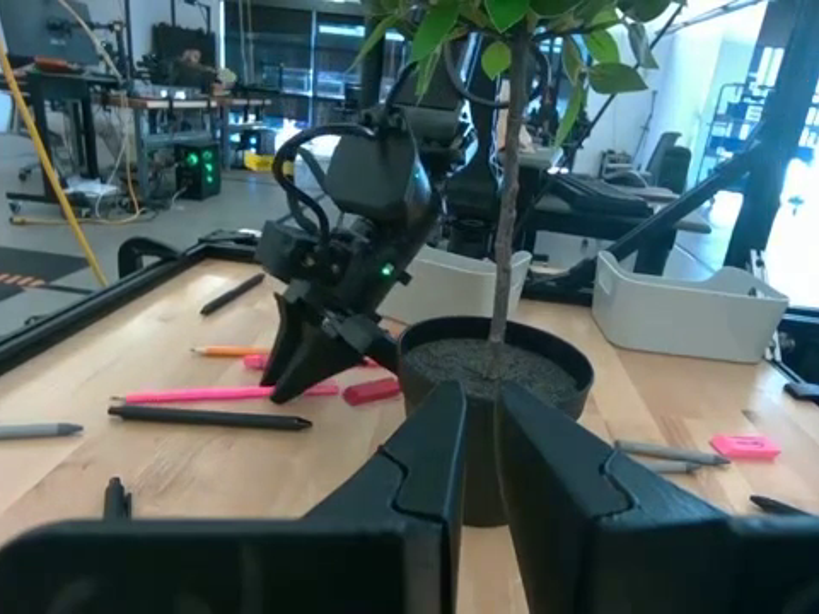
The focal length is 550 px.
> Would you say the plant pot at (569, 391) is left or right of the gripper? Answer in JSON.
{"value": "right"}
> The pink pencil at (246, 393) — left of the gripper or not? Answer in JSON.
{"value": true}
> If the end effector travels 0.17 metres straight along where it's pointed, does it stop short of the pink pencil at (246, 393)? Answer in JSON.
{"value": true}
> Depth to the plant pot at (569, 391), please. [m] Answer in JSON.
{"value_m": 0.333}
